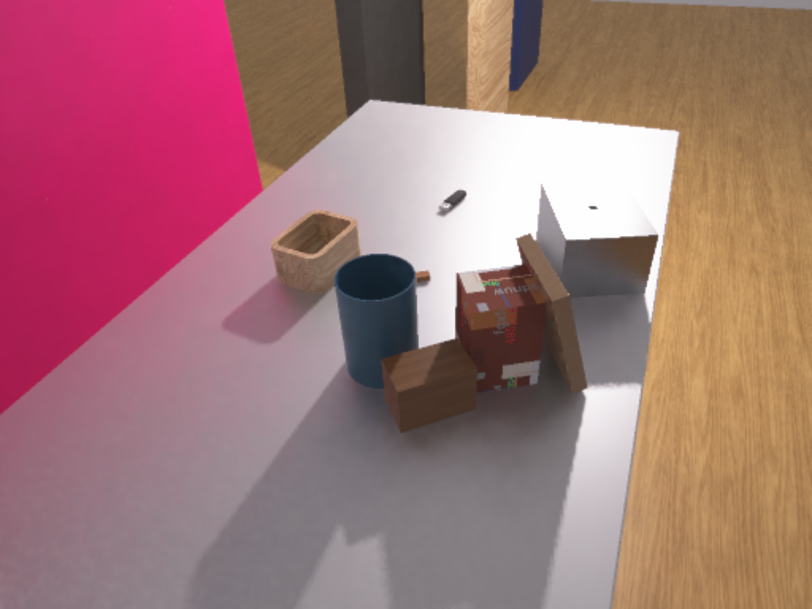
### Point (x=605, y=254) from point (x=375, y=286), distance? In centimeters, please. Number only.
22

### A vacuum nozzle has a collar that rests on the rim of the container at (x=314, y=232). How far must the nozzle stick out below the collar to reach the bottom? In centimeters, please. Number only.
4

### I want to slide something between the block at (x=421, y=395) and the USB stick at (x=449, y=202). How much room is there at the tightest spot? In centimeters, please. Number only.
28

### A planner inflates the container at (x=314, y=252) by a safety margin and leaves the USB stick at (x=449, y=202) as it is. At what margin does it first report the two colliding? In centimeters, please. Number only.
13

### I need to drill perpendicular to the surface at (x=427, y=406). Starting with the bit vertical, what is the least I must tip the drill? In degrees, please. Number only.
90

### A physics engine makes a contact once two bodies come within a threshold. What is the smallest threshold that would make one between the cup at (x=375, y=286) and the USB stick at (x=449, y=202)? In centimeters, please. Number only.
24

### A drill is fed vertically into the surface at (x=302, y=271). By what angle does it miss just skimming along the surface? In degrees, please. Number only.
0

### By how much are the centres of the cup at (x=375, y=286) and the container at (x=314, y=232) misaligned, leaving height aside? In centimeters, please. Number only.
17

